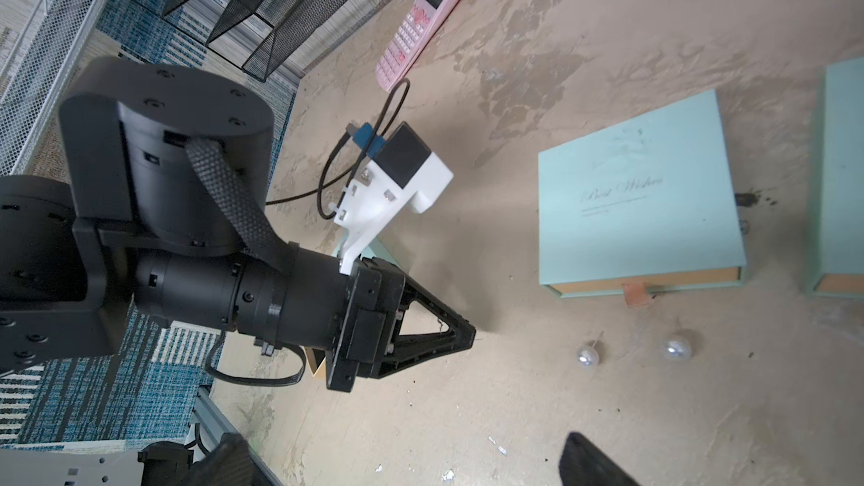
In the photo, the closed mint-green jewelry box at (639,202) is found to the right of the gripper.
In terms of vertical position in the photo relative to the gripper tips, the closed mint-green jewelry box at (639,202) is further up.
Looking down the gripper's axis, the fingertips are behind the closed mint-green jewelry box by 11.8 cm.
